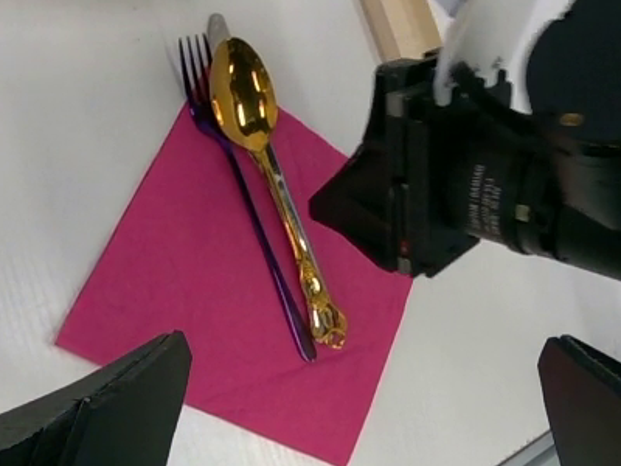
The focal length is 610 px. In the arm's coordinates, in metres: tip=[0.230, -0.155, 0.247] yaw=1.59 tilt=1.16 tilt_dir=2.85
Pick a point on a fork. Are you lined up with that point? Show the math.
Fork: pixel (194, 53)
Where the gripper would land if it went straight down: (126, 369)
Error right in the image ≈ 0.025 m
Error up in the image ≈ 0.195 m
Image right, in the arm's axes = (cos(yaw), sin(yaw)) = (cos(1.59), sin(1.59)) = (-0.019, 1.000)
Image up, in the arm's axes = (-sin(yaw), cos(yaw)) = (-1.000, -0.019)
Move = error right × image right + error up × image up = 0.025 × (-0.019, 1.000) + 0.195 × (-1.000, -0.019) = (-0.195, 0.021) m
Goal = tip + move = (0.230, -0.155) + (-0.195, 0.021) = (0.035, -0.134) m
Length of the move = √((-0.195)² + 0.021²) = 0.196 m
Lined up (within 0.02 m)? 0.196 ≥ 0.02, so no
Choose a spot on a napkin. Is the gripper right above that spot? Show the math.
Napkin: pixel (180, 266)
Where the gripper would land if it went straight down: (126, 369)
Error right in the image ≈ 0.026 m
Error up in the image ≈ 0.060 m
Image right, in the arm's axes = (cos(yaw), sin(yaw)) = (cos(1.59), sin(1.59)) = (-0.019, 1.000)
Image up, in the arm's axes = (-sin(yaw), cos(yaw)) = (-1.000, -0.019)
Move = error right × image right + error up × image up = 0.026 × (-0.019, 1.000) + 0.060 × (-1.000, -0.019) = (-0.060, 0.025) m
Goal = tip + move = (0.230, -0.155) + (-0.060, 0.025) = (0.170, -0.130) m
Length of the move = √((-0.060)² + 0.025²) = 0.065 m
Lined up (within 0.02 m)? 0.065 ≥ 0.02, so no
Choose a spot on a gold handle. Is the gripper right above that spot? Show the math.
Gold handle: pixel (329, 325)
Where the gripper would land if it went straight down: (126, 369)
Error right in the image ≈ 0.125 m
Error up in the image ≈ 0.031 m
Image right, in the arm's axes = (cos(yaw), sin(yaw)) = (cos(1.59), sin(1.59)) = (-0.019, 1.000)
Image up, in the arm's axes = (-sin(yaw), cos(yaw)) = (-1.000, -0.019)
Move = error right × image right + error up × image up = 0.125 × (-0.019, 1.000) + 0.031 × (-1.000, -0.019) = (-0.033, 0.124) m
Goal = tip + move = (0.230, -0.155) + (-0.033, 0.124) = (0.197, -0.031) m
Length of the move = √((-0.033)² + 0.124²) = 0.128 m
Lined up (within 0.02 m)? 0.128 ≥ 0.02, so no
